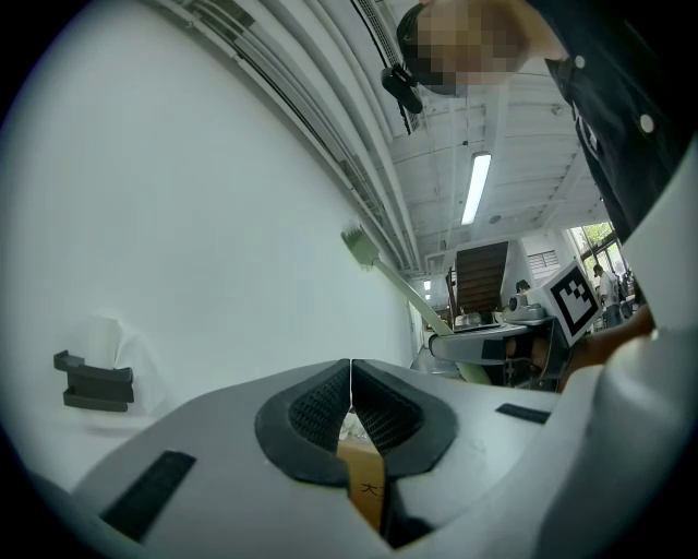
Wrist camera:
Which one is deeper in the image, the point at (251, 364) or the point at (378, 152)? the point at (378, 152)
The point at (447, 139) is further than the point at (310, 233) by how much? 29.0 cm
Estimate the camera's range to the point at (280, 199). 82.1 cm
